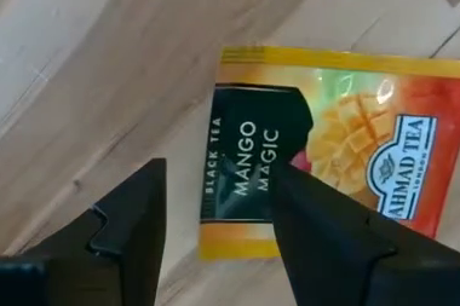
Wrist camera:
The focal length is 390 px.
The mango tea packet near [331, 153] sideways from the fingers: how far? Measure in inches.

1.2 in right

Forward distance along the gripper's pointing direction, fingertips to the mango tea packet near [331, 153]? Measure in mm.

6 mm

